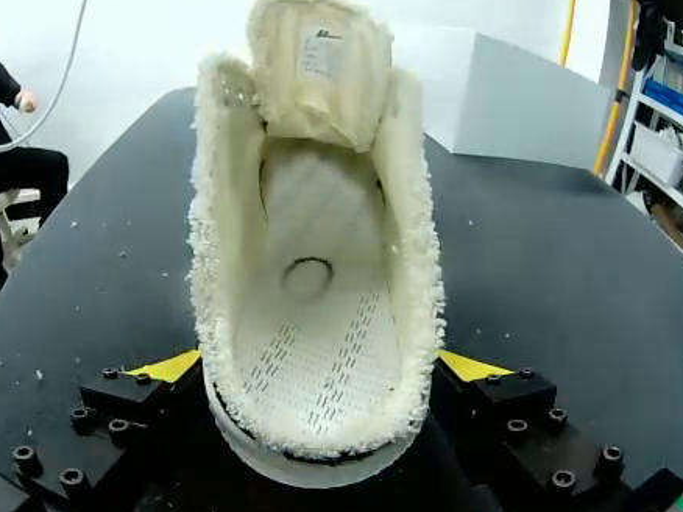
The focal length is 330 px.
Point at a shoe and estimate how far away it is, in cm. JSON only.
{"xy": [339, 172], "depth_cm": 15.5}
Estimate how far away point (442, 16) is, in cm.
120.1
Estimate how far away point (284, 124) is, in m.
0.15
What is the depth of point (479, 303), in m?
0.16
